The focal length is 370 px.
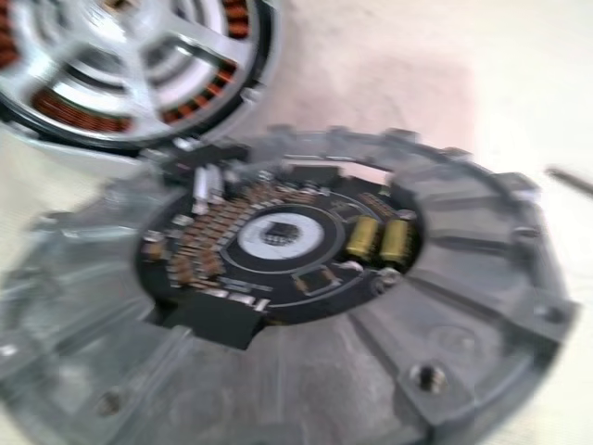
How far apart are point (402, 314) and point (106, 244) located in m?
0.065

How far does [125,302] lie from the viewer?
0.067 meters

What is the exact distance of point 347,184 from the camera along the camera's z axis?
0.102 metres

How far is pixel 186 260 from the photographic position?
8.2 centimetres

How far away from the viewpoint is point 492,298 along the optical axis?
0.063 metres

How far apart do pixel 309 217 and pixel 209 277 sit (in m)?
0.030

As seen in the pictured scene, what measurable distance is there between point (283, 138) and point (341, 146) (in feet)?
0.059

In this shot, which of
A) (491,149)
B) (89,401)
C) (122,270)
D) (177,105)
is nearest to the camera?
(89,401)

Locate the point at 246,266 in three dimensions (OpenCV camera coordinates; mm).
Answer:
(-10, 10, 82)

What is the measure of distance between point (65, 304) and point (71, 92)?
0.306 feet

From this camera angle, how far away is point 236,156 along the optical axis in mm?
105

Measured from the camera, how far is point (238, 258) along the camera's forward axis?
0.275ft

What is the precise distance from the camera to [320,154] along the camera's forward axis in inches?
4.25

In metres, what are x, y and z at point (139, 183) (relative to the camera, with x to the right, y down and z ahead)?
(-0.042, -0.011, 0.100)

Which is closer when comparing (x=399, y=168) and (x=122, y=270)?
(x=122, y=270)

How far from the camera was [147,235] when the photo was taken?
8.5cm

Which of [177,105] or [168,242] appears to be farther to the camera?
[177,105]

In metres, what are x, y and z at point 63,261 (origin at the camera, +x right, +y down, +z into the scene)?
(-0.049, 0.008, 0.077)

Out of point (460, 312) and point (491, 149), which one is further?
point (491, 149)

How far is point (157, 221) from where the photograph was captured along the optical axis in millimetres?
90

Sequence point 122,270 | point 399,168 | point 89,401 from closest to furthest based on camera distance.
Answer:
point 89,401 < point 122,270 < point 399,168
